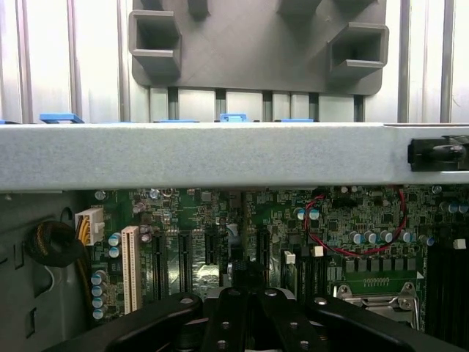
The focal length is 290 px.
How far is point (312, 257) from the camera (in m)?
0.23
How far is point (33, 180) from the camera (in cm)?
7.3
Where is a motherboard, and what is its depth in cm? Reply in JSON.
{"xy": [354, 243], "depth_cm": 23.4}
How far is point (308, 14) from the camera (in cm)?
23.8
